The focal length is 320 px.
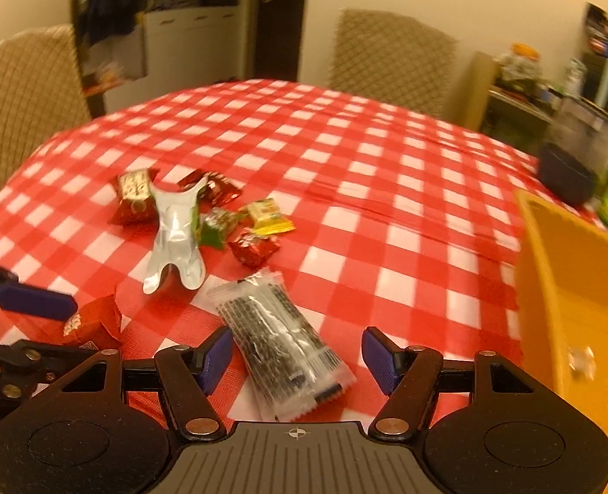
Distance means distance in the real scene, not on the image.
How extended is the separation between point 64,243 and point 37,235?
0.133 ft

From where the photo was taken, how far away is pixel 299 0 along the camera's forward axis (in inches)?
90.90

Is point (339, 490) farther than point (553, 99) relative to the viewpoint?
No

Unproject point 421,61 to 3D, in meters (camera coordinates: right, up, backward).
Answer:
(0.405, 0.639, -0.933)

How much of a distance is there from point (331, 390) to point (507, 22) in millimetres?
1408

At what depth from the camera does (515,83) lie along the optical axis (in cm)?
84.0

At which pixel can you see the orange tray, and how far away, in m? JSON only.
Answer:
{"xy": [536, 302], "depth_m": 0.167}

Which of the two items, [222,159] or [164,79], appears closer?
[222,159]

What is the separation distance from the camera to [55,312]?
0.473 feet

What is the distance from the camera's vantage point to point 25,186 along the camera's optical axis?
0.267 metres

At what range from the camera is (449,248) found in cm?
25.7

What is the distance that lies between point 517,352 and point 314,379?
15.2cm

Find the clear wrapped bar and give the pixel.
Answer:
[280, 346]

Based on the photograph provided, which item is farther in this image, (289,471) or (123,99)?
(123,99)

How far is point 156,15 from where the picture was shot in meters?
1.633

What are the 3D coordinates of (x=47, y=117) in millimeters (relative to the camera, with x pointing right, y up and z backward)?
(-737, 385, -663)

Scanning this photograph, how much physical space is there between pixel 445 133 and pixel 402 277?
373mm

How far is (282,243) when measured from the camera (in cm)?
23.9

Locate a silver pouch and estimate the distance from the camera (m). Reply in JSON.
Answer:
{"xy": [176, 233], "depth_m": 0.202}

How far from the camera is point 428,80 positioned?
3.149ft
